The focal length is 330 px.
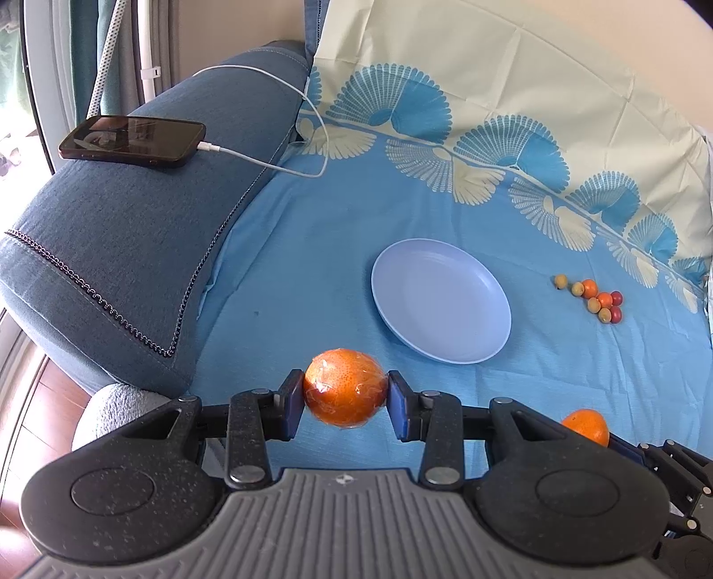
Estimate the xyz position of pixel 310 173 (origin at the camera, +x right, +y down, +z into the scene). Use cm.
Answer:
(-6.3, -20.9, 53.0)

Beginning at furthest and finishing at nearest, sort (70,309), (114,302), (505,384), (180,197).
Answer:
(505,384)
(180,197)
(114,302)
(70,309)

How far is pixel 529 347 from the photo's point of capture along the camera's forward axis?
401 mm

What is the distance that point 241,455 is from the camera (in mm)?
67

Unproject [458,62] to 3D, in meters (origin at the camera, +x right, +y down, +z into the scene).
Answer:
(0.220, -0.469, 0.511)

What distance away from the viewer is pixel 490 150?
0.615m

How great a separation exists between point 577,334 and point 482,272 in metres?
0.201

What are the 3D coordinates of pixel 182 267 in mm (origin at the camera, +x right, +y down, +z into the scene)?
(-159, -29, 292)

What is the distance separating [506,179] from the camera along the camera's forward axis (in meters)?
0.602

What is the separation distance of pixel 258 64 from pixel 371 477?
62.4 cm

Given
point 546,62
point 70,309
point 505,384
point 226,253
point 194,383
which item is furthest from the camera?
point 546,62

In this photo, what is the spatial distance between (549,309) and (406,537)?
0.515 meters

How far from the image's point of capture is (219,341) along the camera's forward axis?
0.328 metres

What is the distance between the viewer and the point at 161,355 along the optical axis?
245 mm

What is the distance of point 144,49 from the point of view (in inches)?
18.41

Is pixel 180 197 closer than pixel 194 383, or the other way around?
pixel 180 197

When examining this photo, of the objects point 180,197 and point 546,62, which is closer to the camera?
point 180,197

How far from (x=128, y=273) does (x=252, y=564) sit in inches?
9.66

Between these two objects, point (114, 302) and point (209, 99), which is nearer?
point (114, 302)

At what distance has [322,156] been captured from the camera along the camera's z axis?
573mm

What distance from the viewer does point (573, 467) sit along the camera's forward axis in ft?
0.176

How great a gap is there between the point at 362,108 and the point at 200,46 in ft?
1.876

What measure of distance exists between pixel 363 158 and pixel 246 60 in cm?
29.8
